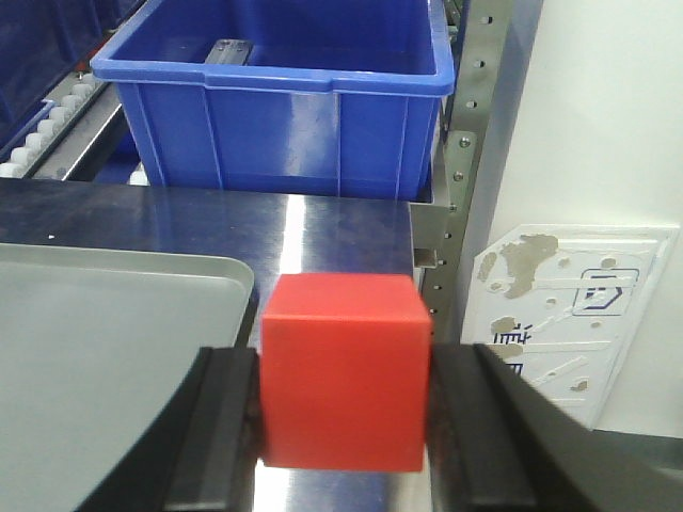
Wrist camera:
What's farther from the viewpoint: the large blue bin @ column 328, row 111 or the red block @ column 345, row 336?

The large blue bin.

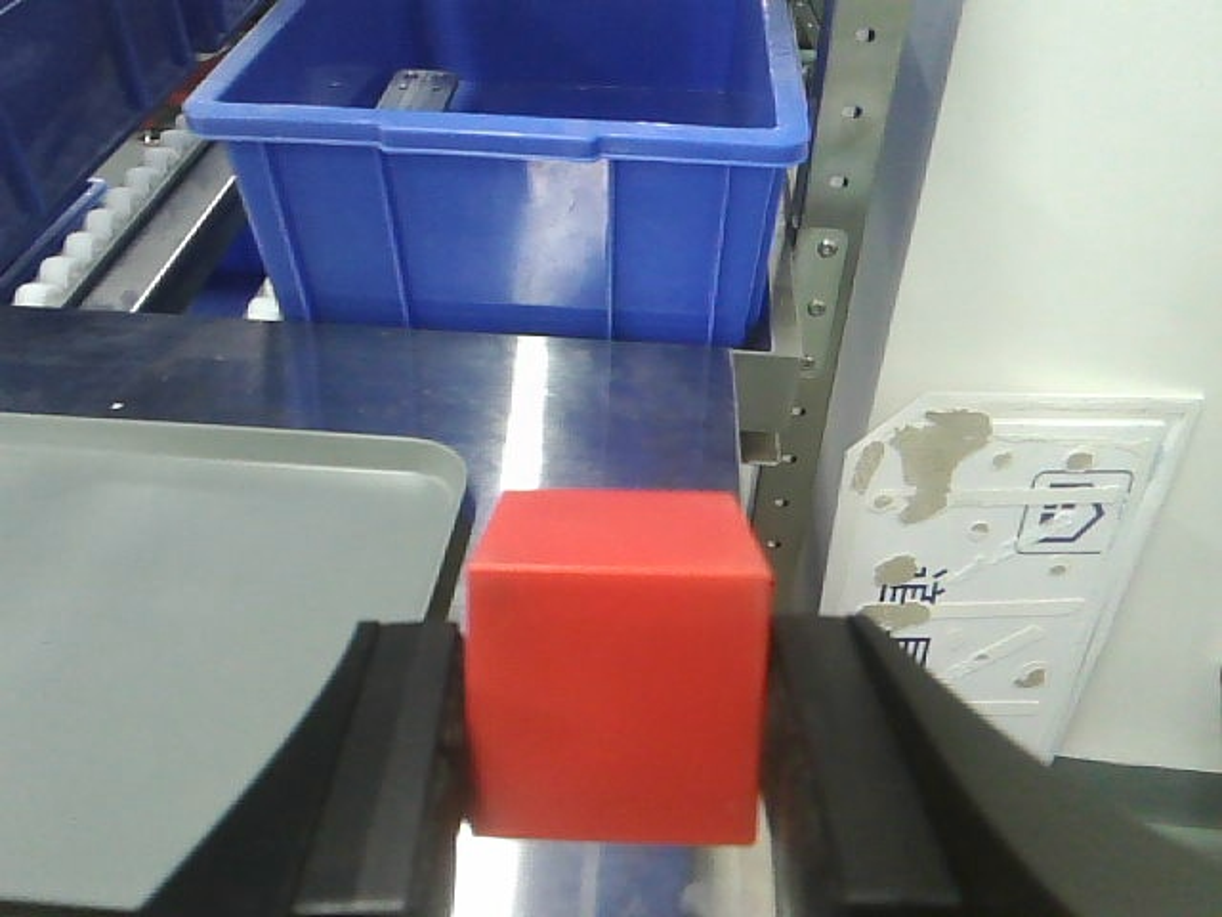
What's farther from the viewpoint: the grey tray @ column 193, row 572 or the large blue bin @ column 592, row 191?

The large blue bin.

